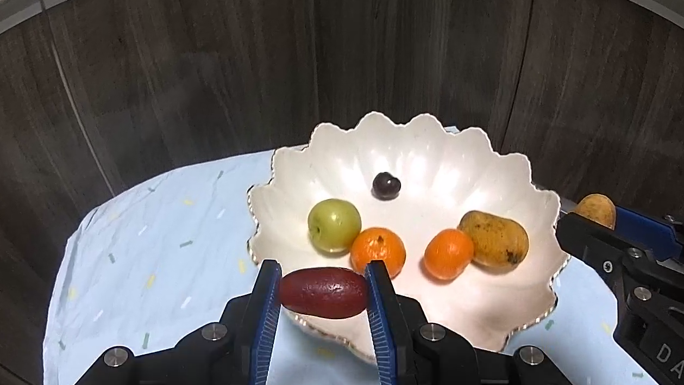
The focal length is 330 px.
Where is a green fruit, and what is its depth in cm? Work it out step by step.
Position in the image: (333, 224)
Endpoints: (334, 198), (334, 255)
Apparent size = 255 - 198 = 57 px
Real size ≈ 5.2 cm
Depth = focal length · real size / apparent size = 330 · 5.2 / 57 = 30.1 cm
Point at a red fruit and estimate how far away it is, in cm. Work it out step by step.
Position in the image: (324, 292)
Endpoints: (323, 267), (323, 318)
Apparent size = 318 - 267 = 51 px
Real size ≈ 1.8 cm
Depth = focal length · real size / apparent size = 330 · 1.8 / 51 = 11.6 cm
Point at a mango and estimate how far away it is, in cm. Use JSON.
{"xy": [494, 239], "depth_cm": 26.3}
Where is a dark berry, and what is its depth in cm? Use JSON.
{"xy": [385, 185], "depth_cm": 34.9}
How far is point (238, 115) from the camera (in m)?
0.56
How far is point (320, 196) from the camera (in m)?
0.35
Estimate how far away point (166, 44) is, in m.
0.40
